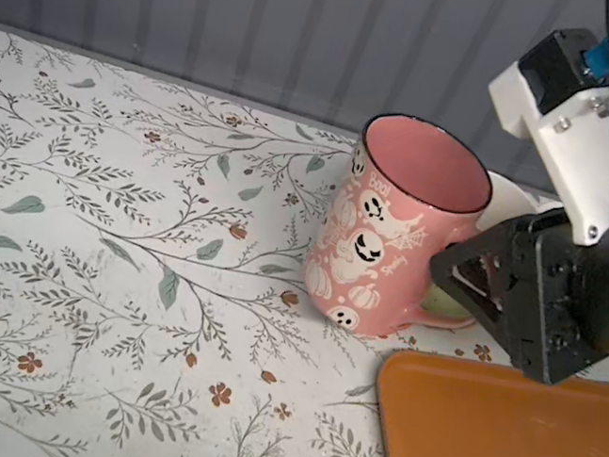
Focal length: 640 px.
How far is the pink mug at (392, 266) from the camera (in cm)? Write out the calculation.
Real size: about 14.2 cm
Edges: (354, 334), (463, 143)
Apparent size = sqrt((463 - 354)^2 + (334 - 143)^2) = 220 px
Depth = focal length * real size / apparent size = 640 * 14.2 / 220 = 41.3 cm
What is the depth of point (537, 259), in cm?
28.1
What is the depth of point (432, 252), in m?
0.400
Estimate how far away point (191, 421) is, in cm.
41.9
